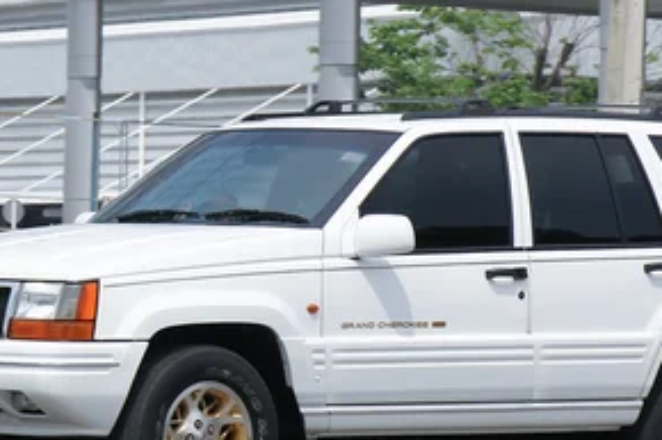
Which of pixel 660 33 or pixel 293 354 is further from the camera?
pixel 660 33

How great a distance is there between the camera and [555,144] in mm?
12638

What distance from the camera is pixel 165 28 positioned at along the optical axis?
56084 millimetres

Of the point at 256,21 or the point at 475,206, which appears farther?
the point at 256,21

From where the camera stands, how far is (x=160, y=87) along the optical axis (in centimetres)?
5593

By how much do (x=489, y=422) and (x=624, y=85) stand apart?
1224 centimetres

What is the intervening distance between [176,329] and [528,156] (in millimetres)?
2123

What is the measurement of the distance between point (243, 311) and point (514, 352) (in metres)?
1.50

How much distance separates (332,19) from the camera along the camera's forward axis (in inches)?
1350

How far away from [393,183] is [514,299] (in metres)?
0.81

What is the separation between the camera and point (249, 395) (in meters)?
11.4

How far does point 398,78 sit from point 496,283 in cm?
3972

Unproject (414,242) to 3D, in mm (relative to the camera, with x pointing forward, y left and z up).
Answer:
(11714, -377, -103)

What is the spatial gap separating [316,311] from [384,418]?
24.5 inches

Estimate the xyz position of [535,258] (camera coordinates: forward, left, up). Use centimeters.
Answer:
(1227, -97, -18)

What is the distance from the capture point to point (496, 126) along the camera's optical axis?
12511mm

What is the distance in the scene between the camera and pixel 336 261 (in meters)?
11.7

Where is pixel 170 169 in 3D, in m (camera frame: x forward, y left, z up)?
(12.66, 0.79, 0.25)

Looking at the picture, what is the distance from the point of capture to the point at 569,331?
40.5ft

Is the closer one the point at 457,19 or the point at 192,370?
the point at 192,370

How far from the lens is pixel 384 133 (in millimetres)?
12242
